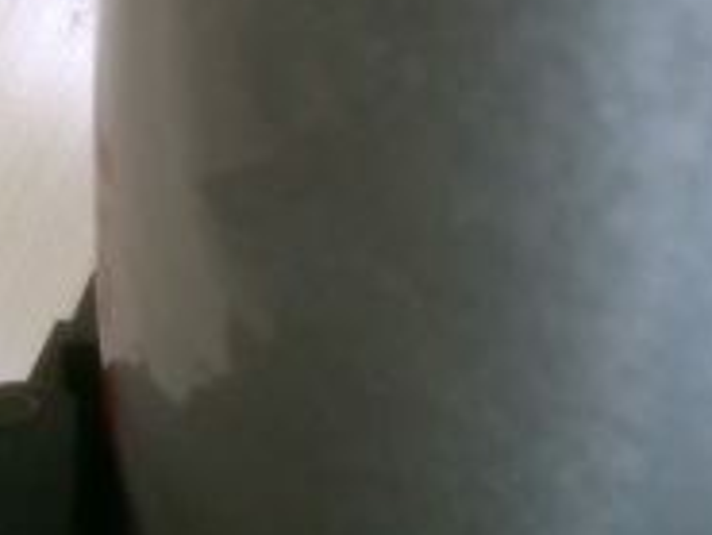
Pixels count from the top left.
Operator: What's the as-the-crow-flies distance from point x=51, y=205 to point x=17, y=490?
[a] 0.571m [b] 1.483m [c] 0.920m [d] 0.354m
Robot: d
Operator: What's the as-the-crow-flies distance from point x=51, y=479 to point x=21, y=440?
Robot: 0.006m.
Operator: Need depth of point x=51, y=479 from the camera.
[a] 0.033m [b] 0.063m
Robot: b
Operator: Is point x=21, y=440 more than 0.029m from where the picture was taken?
[a] No [b] Yes
Robot: b
Operator: More than 0.21m between the camera and point x=9, y=298?
[a] No [b] Yes
Robot: b
